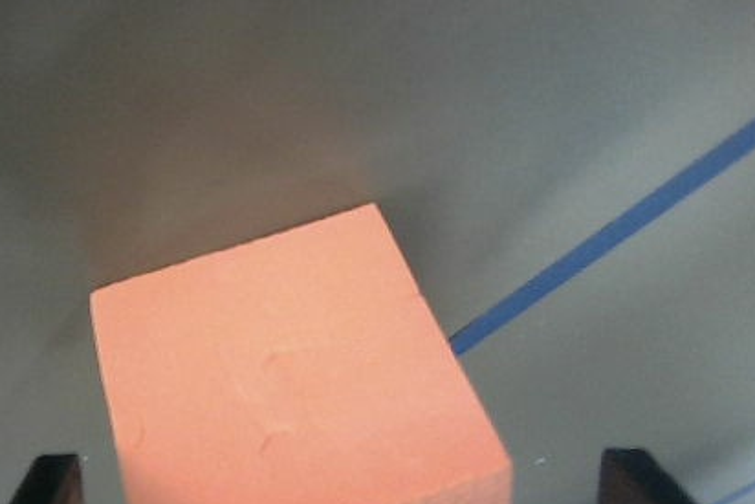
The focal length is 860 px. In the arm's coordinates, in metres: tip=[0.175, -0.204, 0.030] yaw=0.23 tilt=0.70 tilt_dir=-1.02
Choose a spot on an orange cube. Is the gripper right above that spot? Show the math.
Orange cube: pixel (319, 470)
Spot straight below the gripper: (340, 453)
Offset right in the image: about -0.007 m
Offset up in the image: about 0.018 m
Image right, in the arm's axes = (cos(yaw), sin(yaw)) = (cos(0.23), sin(0.23)) = (0.974, 0.228)
Image up, in the arm's axes = (-sin(yaw), cos(yaw)) = (-0.228, 0.974)
Move = offset right * image right + offset up * image up = -0.007 * (0.974, 0.228) + 0.018 * (-0.228, 0.974) = (-0.011, 0.016) m
Goal = tip + move = (0.175, -0.204) + (-0.011, 0.016) = (0.164, -0.188) m
Length of the move = sqrt((-0.011)^2 + 0.016^2) = 0.019 m
Lined up (within 0.02 m)? 0.019 < 0.02, so yes
